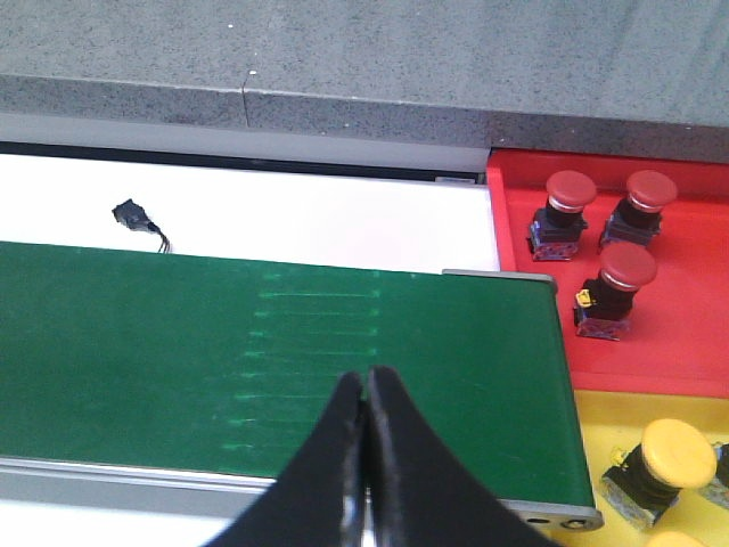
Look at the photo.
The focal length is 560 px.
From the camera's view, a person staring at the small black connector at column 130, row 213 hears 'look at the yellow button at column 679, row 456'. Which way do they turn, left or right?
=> right
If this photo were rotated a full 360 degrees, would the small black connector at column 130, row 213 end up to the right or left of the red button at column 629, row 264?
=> left
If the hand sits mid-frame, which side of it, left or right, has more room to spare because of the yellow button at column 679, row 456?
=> left
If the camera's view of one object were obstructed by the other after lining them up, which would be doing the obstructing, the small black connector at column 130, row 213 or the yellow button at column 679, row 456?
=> the yellow button
